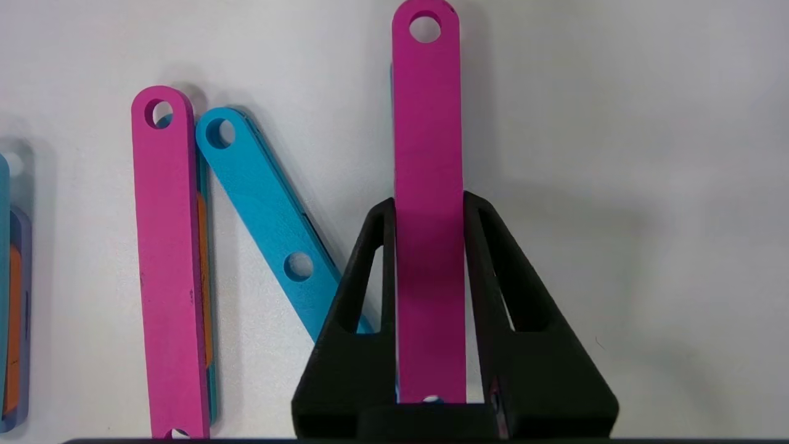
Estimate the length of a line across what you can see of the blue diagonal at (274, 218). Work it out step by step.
Physical size ≈ 1.9 cm
Edge pixels: (250, 233), (301, 203)
Size in the image = √((301 − 250)² + (233 − 203)²) = 59 px
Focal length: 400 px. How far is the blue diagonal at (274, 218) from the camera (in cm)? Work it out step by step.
Depth = focal length × physical size ÷ size in the image = 400 × 1.9 ÷ 59 = 12.9 cm
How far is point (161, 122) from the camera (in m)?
0.14
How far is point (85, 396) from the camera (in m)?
0.15
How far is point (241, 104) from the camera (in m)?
0.14
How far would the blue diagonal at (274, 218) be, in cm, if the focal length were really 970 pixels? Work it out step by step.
Depth = focal length × physical size ÷ size in the image = 970 × 1.9 ÷ 59 = 31.2 cm
